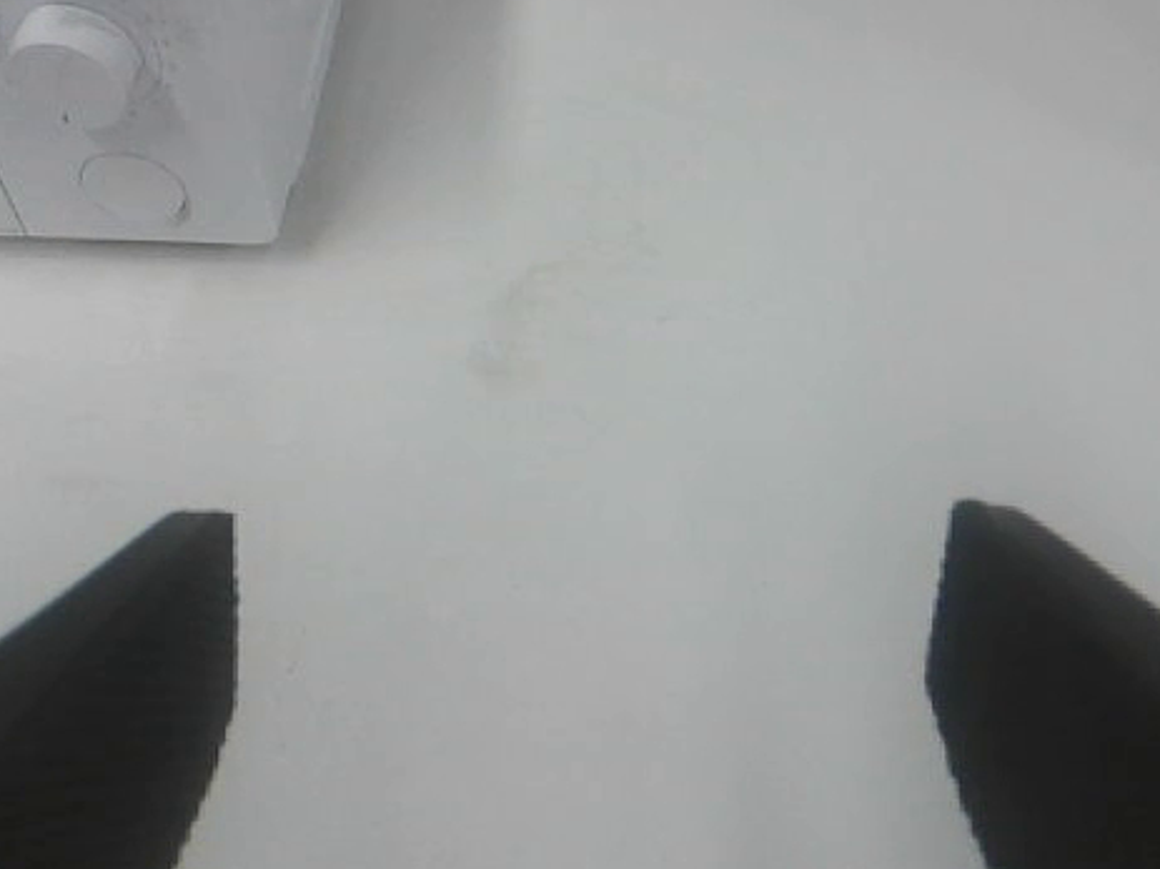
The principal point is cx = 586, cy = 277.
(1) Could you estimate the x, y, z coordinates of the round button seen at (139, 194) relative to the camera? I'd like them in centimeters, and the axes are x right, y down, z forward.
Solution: (-15.2, -2.6, 42.8)
